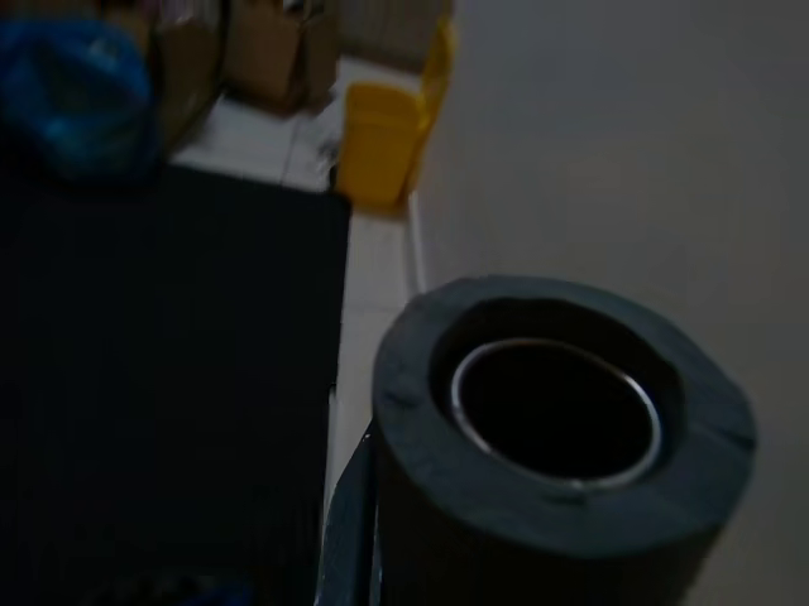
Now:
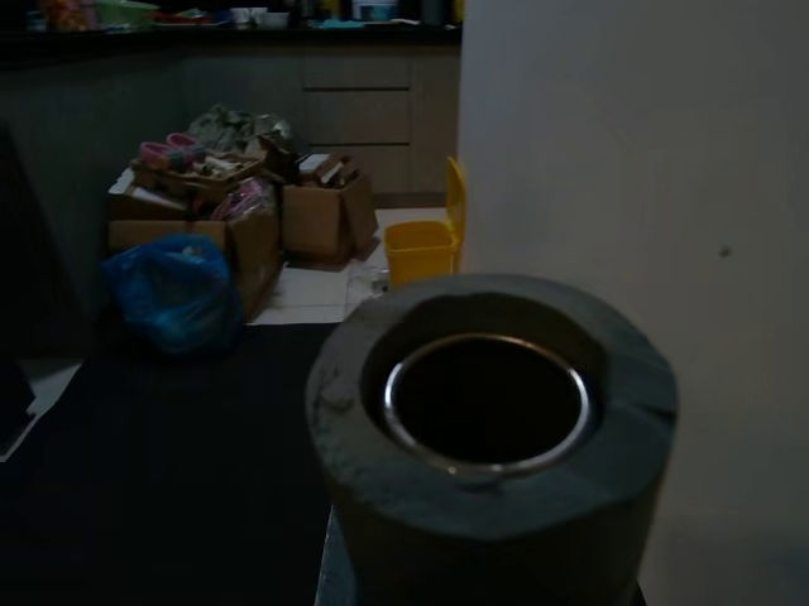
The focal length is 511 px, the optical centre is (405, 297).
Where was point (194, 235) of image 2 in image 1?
[108, 25]
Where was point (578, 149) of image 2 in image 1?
[635, 56]
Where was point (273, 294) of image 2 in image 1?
[202, 130]
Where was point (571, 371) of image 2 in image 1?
on the gripper
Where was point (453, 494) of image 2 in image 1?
on the gripper
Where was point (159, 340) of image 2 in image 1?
[51, 153]
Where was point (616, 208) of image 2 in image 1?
[668, 148]
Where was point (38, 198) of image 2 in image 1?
out of view
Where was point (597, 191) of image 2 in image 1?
[647, 118]
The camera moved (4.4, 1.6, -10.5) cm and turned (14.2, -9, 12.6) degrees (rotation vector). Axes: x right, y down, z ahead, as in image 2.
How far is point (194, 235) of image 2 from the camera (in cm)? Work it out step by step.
In image 1: (108, 25)
Lens distortion: small
With the camera's turn undone = (108, 25) rotated by (-14.2, 9, -12.6) degrees = (193, 235)
Shift in x = 193 - 194 = -1 px, too small to triangulate
Estimated depth ≈ 130.5 cm
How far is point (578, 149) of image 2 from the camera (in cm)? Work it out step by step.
In image 1: (635, 56)
Lens distortion: small
With the camera's turn undone = (635, 56) rotated by (-14.2, 9, -12.6) degrees = (666, 134)
Shift in x = 666 - 578 = 88 px
Pixels from centre = 666 - 405 = 261 px
Depth = (focal length · move right - pixels from centre · move ahead) / shift = (511 · 4.4 - 261 · (-10.5)) / 88 = (2248.4 - (-2740.5)) / 88 = 4988.9 / 88 = 56.7 cm
